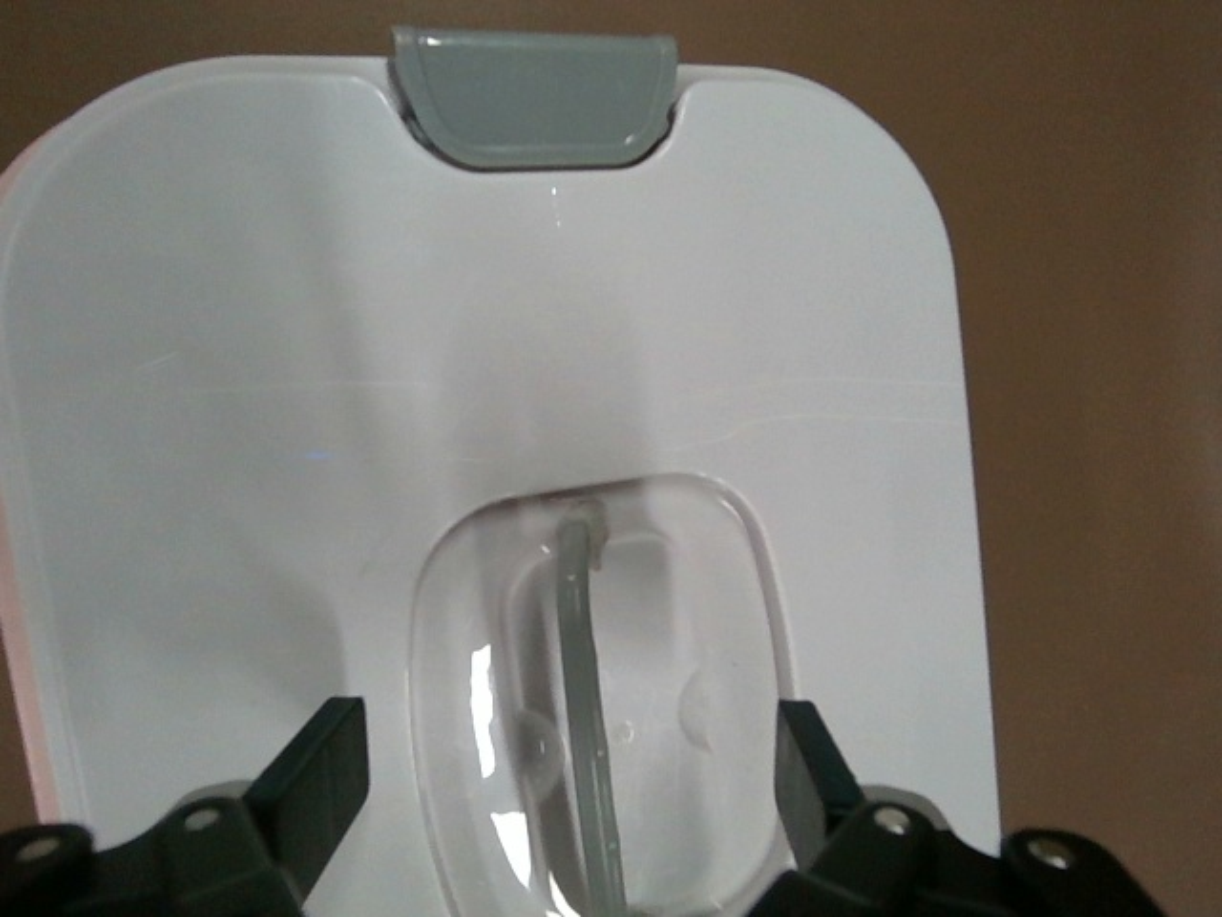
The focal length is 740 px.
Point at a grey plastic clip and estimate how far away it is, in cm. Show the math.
Location: (533, 96)
Opposite edges: (398, 97), (673, 107)
Apparent span = sqrt((673 - 398)^2 + (107 - 97)^2) = 275 px
Real span: about 6.2 cm
Distance = focal length * real span / apparent span = 740 * 6.2 / 275 = 16.7 cm
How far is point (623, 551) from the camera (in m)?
0.18
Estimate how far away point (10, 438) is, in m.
0.14
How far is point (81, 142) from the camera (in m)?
0.14
